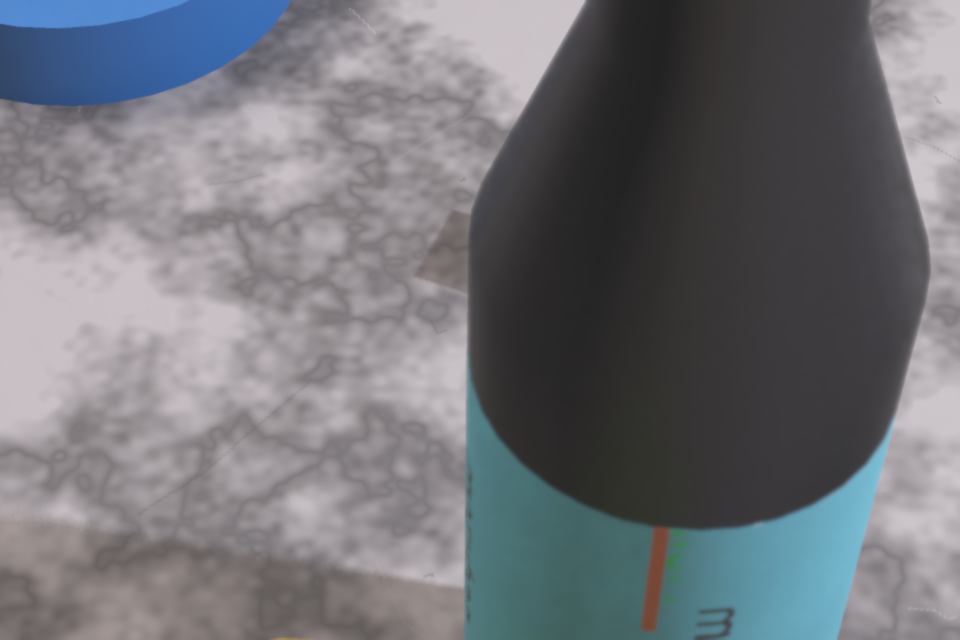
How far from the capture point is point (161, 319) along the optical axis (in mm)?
442

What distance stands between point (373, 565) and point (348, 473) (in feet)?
0.07

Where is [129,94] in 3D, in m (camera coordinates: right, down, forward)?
(-0.082, -0.053, 0.485)

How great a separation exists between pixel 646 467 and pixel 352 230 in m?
0.21

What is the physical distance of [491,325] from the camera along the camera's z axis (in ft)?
0.87

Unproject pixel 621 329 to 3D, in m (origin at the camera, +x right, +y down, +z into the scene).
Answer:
(0.017, 0.001, 0.248)

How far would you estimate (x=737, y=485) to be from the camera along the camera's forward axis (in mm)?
262

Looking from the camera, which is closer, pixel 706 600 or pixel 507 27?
pixel 706 600

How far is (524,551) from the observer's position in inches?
11.40

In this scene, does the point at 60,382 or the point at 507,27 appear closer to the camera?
the point at 60,382

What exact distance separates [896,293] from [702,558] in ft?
0.15

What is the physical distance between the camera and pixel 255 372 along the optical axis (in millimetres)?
433

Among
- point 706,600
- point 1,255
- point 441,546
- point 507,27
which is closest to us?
point 706,600

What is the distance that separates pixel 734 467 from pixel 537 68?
0.25m

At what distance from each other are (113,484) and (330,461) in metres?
0.04

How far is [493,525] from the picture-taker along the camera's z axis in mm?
295

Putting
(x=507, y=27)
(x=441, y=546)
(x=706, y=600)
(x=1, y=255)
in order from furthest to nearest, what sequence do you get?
(x=507, y=27) → (x=1, y=255) → (x=441, y=546) → (x=706, y=600)

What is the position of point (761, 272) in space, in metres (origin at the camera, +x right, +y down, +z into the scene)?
(0.033, -0.006, 0.242)

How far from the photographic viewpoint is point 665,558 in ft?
0.90

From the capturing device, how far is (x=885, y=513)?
0.41m

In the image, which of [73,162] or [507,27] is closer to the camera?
[73,162]

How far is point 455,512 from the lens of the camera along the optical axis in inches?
16.17

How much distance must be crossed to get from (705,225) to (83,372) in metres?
0.22
